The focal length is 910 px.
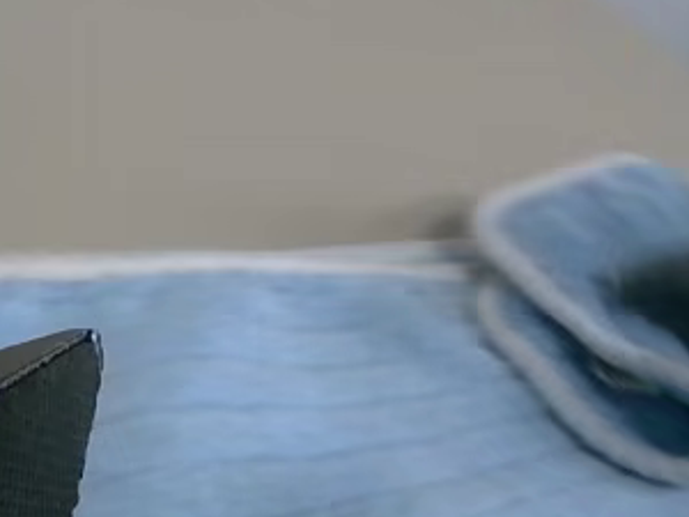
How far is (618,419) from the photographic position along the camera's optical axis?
0.233 m

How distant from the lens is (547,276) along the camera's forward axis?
0.840ft

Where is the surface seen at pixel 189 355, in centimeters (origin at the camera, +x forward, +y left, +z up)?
(19.0, 3.3, -2.0)

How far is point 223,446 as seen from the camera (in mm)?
178

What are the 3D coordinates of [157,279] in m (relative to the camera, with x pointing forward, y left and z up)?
(0.202, 0.042, -0.005)

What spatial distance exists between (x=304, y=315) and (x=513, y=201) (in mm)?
94

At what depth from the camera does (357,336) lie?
0.223m

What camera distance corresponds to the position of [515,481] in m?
0.209

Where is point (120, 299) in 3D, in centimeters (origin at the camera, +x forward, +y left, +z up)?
(19.3, 4.8, -0.9)

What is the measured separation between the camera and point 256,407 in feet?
0.621

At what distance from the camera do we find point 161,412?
17.5 cm

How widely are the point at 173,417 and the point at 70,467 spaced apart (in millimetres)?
82

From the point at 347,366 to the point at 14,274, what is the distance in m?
0.077

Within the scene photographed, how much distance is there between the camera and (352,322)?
226 mm

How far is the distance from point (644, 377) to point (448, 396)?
57 millimetres

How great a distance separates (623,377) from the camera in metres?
0.242
